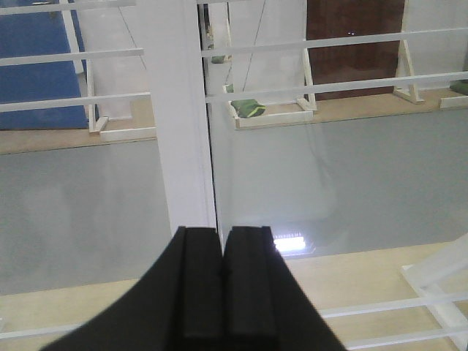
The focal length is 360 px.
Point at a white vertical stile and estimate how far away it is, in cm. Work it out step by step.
Pixel: (179, 125)
Edges: (154, 117), (205, 109)
Span in pixels = √((205 − 154)² + (117 − 109)²) = 52 px
Actual span ≈ 7.7 cm
Depth = focal length × actual span ÷ span in pixels = 360 × 7.7 ÷ 52 = 53.3 cm
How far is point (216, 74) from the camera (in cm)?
53.5
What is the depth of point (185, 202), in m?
0.59
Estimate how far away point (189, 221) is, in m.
0.61
